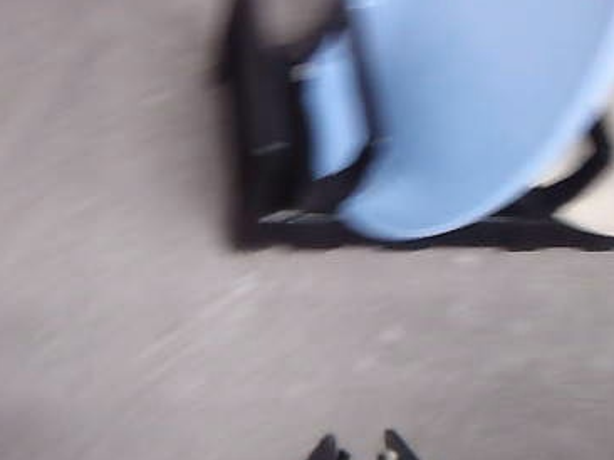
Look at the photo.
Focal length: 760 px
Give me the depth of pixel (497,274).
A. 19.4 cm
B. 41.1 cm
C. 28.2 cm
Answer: B
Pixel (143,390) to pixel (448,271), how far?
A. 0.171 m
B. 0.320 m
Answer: A
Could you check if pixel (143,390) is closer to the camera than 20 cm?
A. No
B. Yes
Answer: A
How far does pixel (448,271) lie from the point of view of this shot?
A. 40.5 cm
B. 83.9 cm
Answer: A
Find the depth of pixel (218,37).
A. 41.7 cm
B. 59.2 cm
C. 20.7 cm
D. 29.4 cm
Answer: A
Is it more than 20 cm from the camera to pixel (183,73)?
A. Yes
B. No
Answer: A
